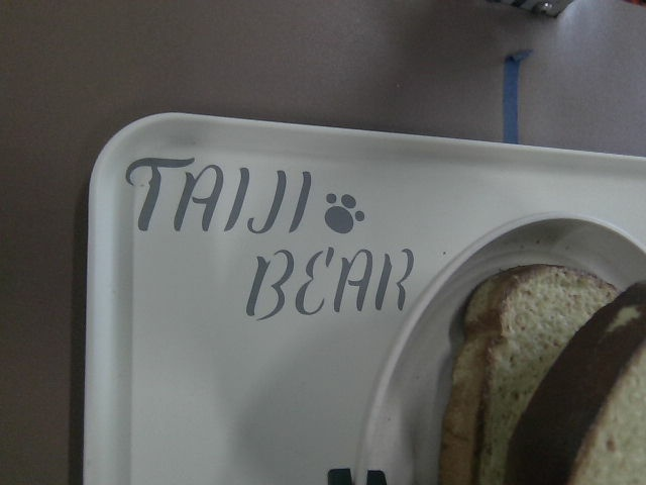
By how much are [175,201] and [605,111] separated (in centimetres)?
26.4

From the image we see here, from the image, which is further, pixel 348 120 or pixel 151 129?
pixel 348 120

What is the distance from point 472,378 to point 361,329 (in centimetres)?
6.5

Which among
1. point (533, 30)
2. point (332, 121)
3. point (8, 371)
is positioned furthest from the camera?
point (533, 30)

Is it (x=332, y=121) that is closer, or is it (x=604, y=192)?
(x=332, y=121)

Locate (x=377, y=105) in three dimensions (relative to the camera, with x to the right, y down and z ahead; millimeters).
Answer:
(27, -72, 241)

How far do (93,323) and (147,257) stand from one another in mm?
33

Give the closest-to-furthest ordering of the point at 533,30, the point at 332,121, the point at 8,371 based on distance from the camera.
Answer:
the point at 8,371, the point at 332,121, the point at 533,30

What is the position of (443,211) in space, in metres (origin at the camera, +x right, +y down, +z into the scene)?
(0.063, -0.018, 0.245)

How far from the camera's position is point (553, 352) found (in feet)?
0.578

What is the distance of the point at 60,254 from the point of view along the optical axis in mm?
188

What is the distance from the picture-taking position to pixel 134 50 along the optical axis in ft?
0.675

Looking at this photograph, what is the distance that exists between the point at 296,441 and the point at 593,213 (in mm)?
214

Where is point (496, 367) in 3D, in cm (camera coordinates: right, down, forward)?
(6.2, 4.4, 16.8)

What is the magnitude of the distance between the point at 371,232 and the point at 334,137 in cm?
4.9

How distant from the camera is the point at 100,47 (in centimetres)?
20.1

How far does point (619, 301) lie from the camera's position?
15.4cm

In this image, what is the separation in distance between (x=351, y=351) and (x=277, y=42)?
0.152m

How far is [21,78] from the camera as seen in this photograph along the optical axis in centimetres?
19.0

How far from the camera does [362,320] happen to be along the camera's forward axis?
224 mm

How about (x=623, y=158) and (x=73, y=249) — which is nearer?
(x=73, y=249)

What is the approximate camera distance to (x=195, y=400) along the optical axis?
0.647ft

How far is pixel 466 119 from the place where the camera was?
25.8cm
